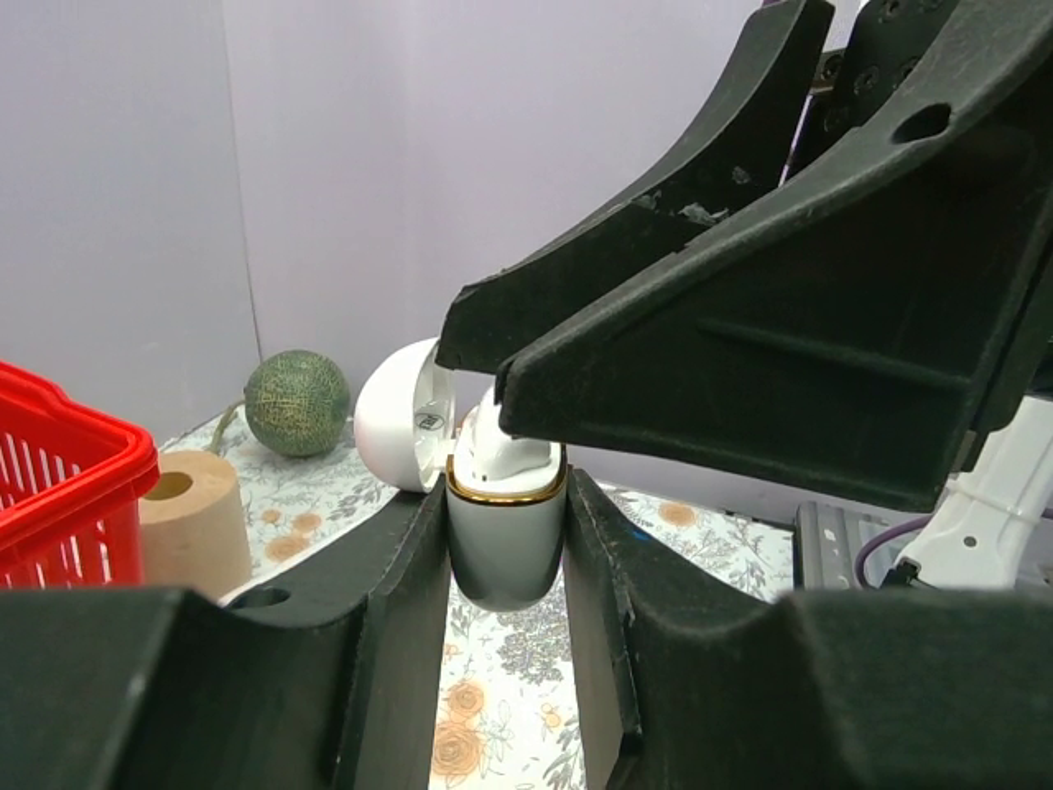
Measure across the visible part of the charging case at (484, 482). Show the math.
Physical size ≈ 5.2 cm
Edge pixels: (390, 357), (555, 575)
Size in pixels = √((555 - 390)² + (575 - 357)²) = 273 px
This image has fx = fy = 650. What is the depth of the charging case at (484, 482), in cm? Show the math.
Depth = focal length × physical size / size in pixels = 650 × 5.2 / 273 = 12.4 cm
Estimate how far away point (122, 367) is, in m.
0.72
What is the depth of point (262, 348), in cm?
92.2
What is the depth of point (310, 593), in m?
0.08
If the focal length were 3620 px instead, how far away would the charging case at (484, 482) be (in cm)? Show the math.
Depth = focal length × physical size / size in pixels = 3620 × 5.2 / 273 = 69.0 cm
